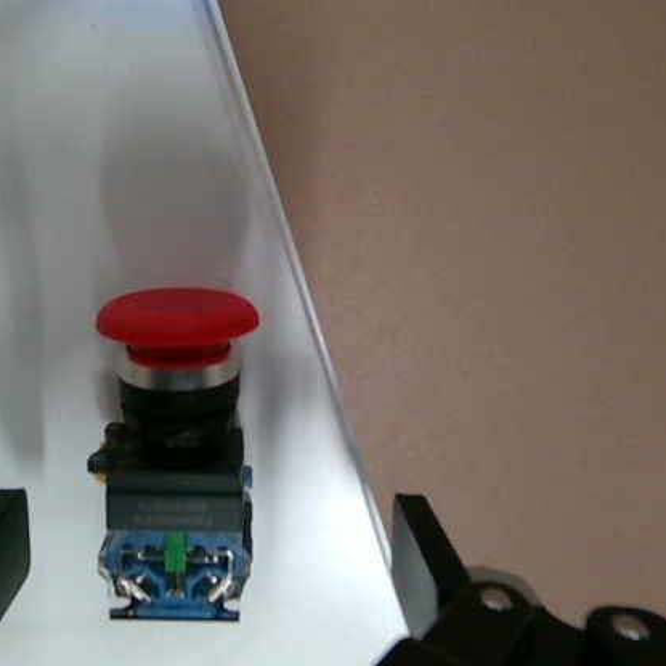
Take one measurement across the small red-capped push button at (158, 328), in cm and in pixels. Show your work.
Physical size ≈ 3.7 cm
Opposite edges: (97, 328), (254, 328)
Size in pixels = 254 - 97 = 157 px
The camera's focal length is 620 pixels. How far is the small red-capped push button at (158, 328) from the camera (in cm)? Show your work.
Distance from the camera = focal length × physical size / size in pixels = 620 × 3.7 / 157 = 14.6 cm
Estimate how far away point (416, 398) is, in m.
0.33
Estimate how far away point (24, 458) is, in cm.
17.5
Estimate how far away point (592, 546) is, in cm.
33.6
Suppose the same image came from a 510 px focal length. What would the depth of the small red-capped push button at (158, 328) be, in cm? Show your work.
Distance from the camera = focal length × physical size / size in pixels = 510 × 3.7 / 157 = 12.0 cm
